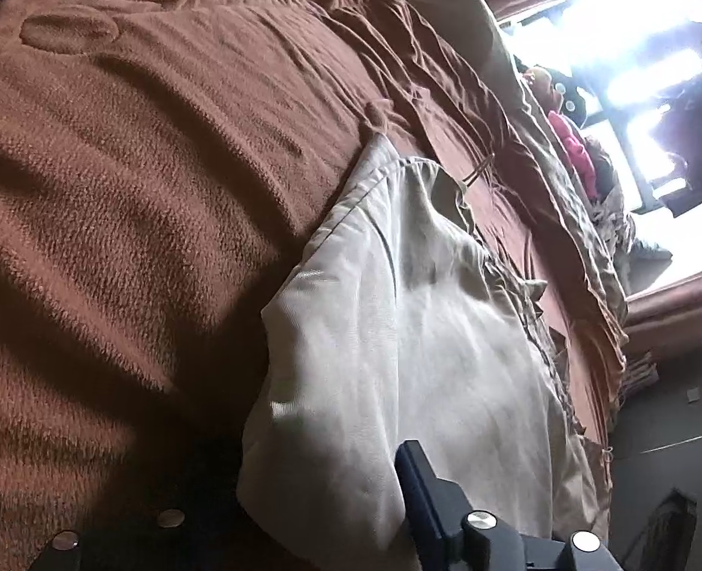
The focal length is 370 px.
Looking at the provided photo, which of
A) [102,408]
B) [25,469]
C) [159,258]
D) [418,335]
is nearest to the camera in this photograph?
[25,469]

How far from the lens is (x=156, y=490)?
0.080 metres

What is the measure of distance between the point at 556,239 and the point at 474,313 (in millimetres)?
630

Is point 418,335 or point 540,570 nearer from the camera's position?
point 540,570

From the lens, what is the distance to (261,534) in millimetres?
92

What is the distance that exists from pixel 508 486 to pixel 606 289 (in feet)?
3.786

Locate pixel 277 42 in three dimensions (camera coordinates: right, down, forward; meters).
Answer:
(-0.052, -0.198, 0.245)

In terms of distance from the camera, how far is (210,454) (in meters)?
0.094

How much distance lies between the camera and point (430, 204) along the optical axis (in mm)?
251

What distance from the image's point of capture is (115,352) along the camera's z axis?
0.277 ft

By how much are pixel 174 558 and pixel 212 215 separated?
0.112 m

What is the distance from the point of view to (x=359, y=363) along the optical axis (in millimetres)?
107

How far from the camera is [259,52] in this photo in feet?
0.710

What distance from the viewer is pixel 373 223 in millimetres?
167

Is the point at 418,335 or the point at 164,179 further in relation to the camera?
the point at 418,335

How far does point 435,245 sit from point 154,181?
0.170m

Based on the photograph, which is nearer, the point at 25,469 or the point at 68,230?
the point at 25,469

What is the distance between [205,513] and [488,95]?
2.796 feet

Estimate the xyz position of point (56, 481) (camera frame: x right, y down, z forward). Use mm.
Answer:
(-72, 44, 58)

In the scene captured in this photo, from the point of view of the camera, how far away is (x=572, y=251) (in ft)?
2.476

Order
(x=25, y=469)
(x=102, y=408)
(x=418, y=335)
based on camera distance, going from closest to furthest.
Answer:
(x=25, y=469) < (x=102, y=408) < (x=418, y=335)

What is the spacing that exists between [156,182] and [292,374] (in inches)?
3.38

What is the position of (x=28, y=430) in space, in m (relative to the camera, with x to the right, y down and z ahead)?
(-0.077, 0.031, 0.058)
